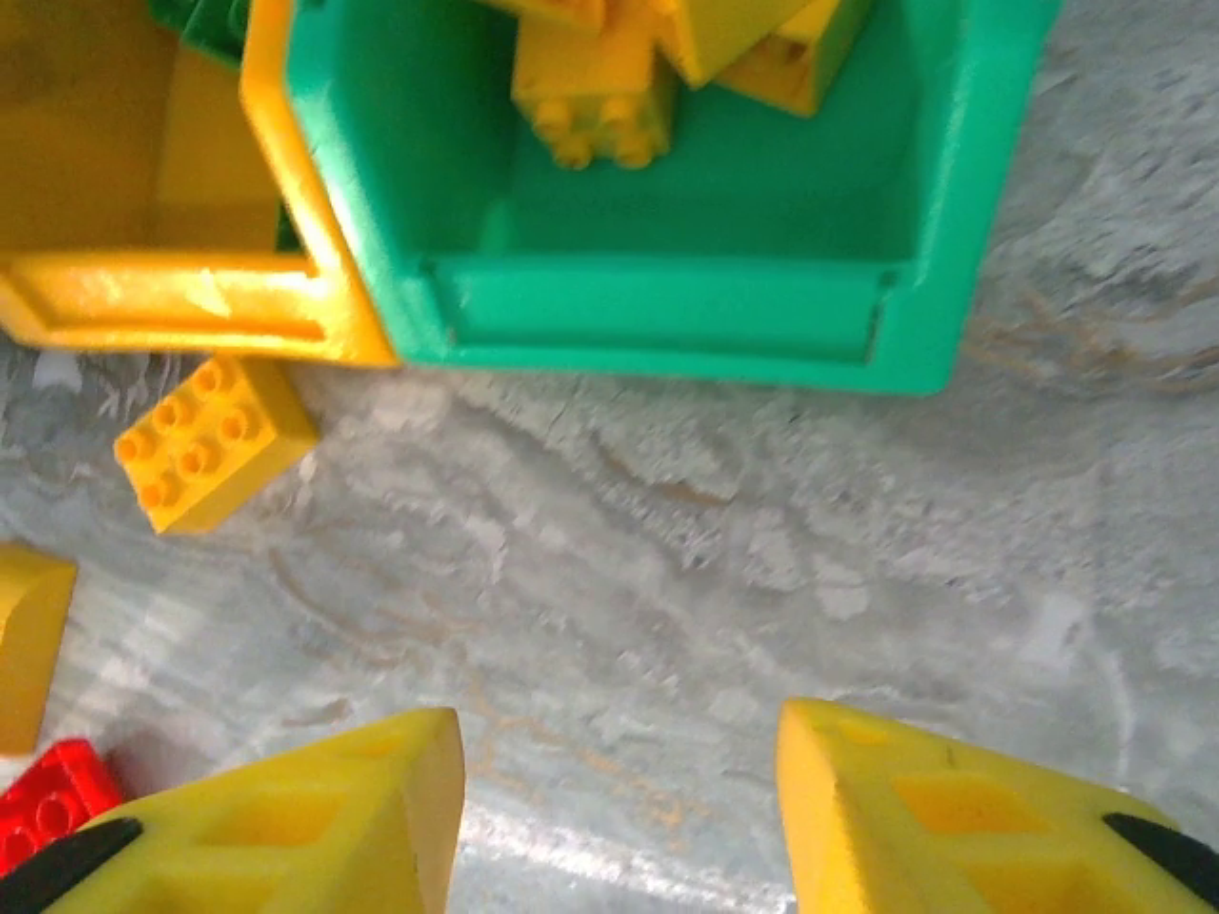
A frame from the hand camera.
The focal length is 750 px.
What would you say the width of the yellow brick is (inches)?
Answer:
1.4
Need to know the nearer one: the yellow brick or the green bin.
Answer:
green bin
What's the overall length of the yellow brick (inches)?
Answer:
2.1
